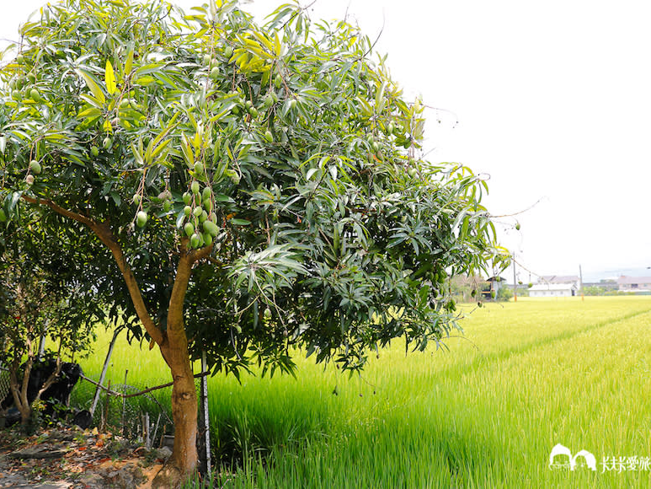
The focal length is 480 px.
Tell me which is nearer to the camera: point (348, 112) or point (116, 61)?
point (116, 61)

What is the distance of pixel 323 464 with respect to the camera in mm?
2938

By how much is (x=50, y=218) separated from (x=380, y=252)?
80.5 inches

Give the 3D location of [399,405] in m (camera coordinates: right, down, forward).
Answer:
(0.68, 1.46, 4.41)

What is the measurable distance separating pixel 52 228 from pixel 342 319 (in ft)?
8.19

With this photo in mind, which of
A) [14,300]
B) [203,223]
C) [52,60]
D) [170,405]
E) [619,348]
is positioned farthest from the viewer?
[619,348]

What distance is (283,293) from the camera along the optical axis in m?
2.56

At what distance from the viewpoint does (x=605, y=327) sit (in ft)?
42.7

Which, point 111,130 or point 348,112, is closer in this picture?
point 111,130

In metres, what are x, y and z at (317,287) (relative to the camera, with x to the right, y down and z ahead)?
(-0.04, 0.21, 2.35)

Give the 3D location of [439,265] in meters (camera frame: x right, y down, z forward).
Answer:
(0.60, 0.11, 2.54)

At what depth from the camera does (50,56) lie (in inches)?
94.4

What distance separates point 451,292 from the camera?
2.79 m

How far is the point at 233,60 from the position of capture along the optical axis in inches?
79.3

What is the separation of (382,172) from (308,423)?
7.98 ft

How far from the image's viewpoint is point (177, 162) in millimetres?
1878

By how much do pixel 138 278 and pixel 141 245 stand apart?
306 mm

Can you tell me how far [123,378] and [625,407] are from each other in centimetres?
532

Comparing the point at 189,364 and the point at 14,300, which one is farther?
the point at 14,300

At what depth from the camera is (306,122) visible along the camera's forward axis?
220 cm

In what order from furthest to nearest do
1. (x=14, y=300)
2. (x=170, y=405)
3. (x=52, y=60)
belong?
(x=170, y=405) > (x=14, y=300) > (x=52, y=60)

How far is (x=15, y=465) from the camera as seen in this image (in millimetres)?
3534

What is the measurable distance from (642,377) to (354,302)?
525cm
